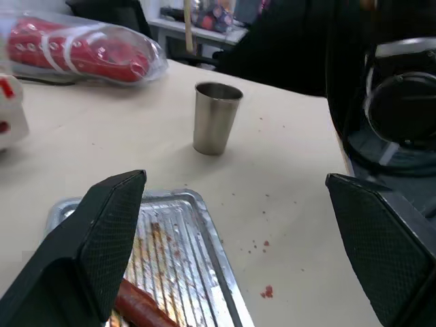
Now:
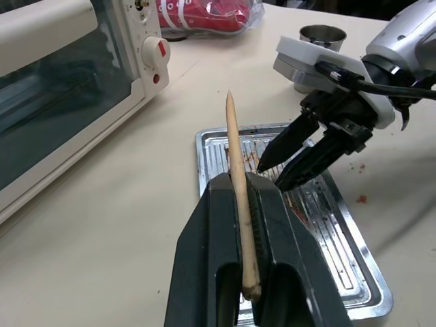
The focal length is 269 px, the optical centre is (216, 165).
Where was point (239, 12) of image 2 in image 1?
[135, 62]
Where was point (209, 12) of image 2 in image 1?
[101, 58]
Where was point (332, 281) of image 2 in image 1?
on the gripper
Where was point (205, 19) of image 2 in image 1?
[96, 65]
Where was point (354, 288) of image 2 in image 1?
out of view
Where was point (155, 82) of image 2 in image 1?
[2, 131]
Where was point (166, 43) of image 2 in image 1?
[15, 82]
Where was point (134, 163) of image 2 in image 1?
out of view
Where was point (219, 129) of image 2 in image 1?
hidden
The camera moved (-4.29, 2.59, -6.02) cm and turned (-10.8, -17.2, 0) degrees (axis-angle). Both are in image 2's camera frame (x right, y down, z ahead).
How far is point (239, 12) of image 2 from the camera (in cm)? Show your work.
Same point in image 1: (135, 62)
Lens distortion: small
Without the rotation = (135, 62) rotated by (10.8, 17.2, 0) degrees = (215, 5)
Shift in x = 215 − 239 = -24 px
Pixels from centre = 215 − 216 = -1 px
Depth = (focal length × move right − pixels from centre × move ahead) / shift = (269 × (-4.29) − (-1) × (-6.02)) / (-24) = (-1154.01 − 6.02) / (-24) = -1160.03 / (-24) = 48.3 cm
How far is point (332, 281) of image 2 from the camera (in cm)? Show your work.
Same point in image 1: it moves with the camera, so can't triangulate
Depth ≈ 5.7 cm
